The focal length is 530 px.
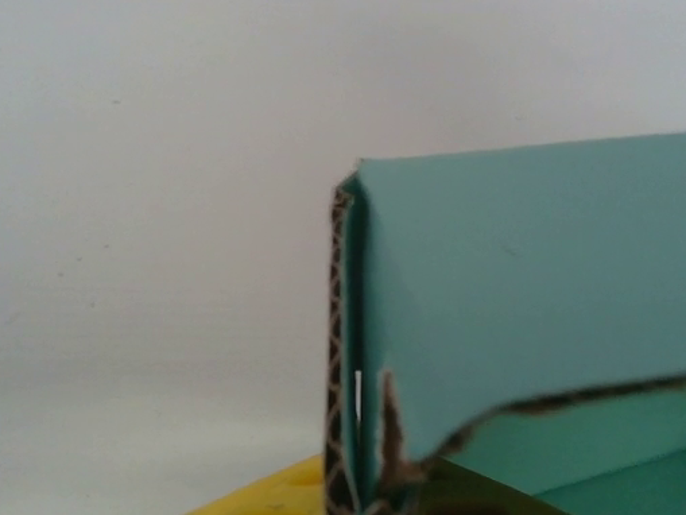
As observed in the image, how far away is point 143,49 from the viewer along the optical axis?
0.787 feet

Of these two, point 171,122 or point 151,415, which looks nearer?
point 151,415

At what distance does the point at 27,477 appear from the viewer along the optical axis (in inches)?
6.92

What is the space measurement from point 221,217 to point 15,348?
8.9cm

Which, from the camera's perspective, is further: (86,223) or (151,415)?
(86,223)

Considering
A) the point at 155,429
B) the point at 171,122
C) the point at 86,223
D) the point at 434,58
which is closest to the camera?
the point at 155,429

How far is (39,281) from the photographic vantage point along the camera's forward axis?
0.20 metres

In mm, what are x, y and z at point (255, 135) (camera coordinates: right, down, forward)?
(-38, -53, 234)

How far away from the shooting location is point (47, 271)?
0.20 meters

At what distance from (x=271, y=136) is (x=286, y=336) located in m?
0.09

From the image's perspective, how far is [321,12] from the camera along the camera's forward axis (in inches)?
10.35

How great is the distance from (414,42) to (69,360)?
0.21 m

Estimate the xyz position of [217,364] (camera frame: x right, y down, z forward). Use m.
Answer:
(-0.047, 0.040, 0.198)

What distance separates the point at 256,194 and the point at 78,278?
76 millimetres

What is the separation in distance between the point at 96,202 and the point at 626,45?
0.920ft

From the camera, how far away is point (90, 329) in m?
0.20

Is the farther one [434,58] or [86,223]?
[434,58]

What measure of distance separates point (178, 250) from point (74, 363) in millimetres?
56

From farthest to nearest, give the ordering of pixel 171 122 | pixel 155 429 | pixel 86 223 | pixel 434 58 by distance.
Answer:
pixel 434 58, pixel 171 122, pixel 86 223, pixel 155 429

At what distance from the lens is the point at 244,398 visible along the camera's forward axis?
0.20 meters

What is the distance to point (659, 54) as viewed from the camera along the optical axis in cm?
29.1

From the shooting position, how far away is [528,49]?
0.28 metres

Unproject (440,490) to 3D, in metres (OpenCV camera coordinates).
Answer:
(0.014, 0.033, 0.073)
